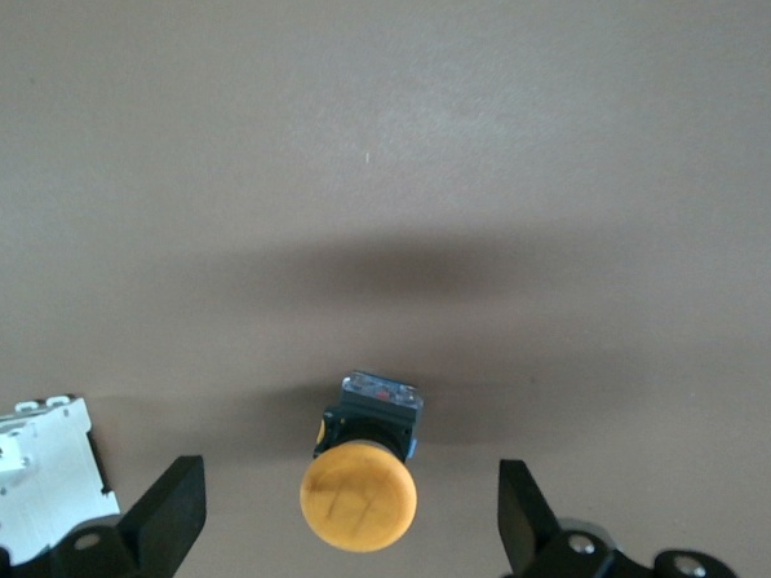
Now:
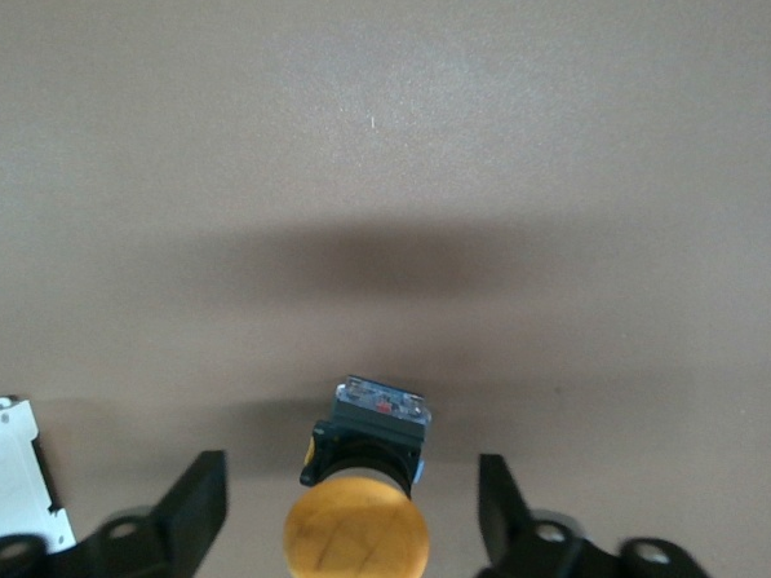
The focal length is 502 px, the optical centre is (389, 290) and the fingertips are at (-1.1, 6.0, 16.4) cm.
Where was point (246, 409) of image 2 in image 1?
[267, 399]
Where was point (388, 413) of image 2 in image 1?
[386, 400]
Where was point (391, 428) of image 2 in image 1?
[389, 412]
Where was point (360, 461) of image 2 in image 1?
[361, 435]
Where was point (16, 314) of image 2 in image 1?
[72, 325]
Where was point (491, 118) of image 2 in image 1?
[465, 152]
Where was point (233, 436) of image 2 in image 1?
[256, 423]
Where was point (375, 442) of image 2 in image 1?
[375, 422]
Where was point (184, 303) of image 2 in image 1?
[212, 312]
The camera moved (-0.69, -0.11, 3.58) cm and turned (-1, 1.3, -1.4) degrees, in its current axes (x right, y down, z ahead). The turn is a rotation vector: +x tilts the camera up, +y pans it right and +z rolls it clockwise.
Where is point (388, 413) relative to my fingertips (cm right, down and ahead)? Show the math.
In image 1: (386, 400)
Lens distortion: small
Without the rotation = (386, 400) rotated by (1, -1.3, 1.4) degrees = (372, 391)
Disparity in y = 391 - 413 = -22 px
Pixels from centre = 391 - 290 = 101 px
Depth = (focal length · move down - pixels from centre · move ahead) / disparity = (502 · (-0.11) - 101 · 3.58) / (-22) = (-55.22 - 361.58) / (-22) = -416.8 / (-22) = 18.9 cm
Right of the camera = (x - centre x) · depth / focal length = (388 - 389) · 18.9 / 502 = 0.0 cm
Down from the camera = (y - centre y) · depth / focal length = (413 - 290) · 18.9 / 502 = 4.6 cm
Offset = (right, down, depth) - fingertips = (0.0, 4.6, 18.9) - (-1.1, 6.0, 16.4) = (1.1, -1.4, 2.5) cm
Is that point where the fingertips would close? no
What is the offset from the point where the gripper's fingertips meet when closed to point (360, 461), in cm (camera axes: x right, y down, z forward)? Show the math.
In image 1: (361, 435)
Lens distortion: small
Without the rotation = (361, 435) rotated by (1, -1.3, 1.4) degrees = (346, 425)
Disparity in y = 425 - 461 = -36 px
Pixels from centre = 425 - 290 = 135 px
Depth = (focal length · move down - pixels from centre · move ahead) / disparity = (502 · (-0.11) - 135 · 3.58) / (-36) = (-55.22 - 483.3) / (-36) = -538.52 / (-36) = 15.0 cm
Right of the camera = (x - centre x) · depth / focal length = (360 - 389) · 15.0 / 502 = -0.9 cm
Down from the camera = (y - centre y) · depth / focal length = (461 - 290) · 15.0 / 502 = 5.1 cm
Offset = (right, down, depth) - fingertips = (-0.9, 5.1, 15.0) - (-1.1, 6.0, 16.4) = (0.2, -0.9, -1.4) cm
Is that point where the fingertips would close? maybe
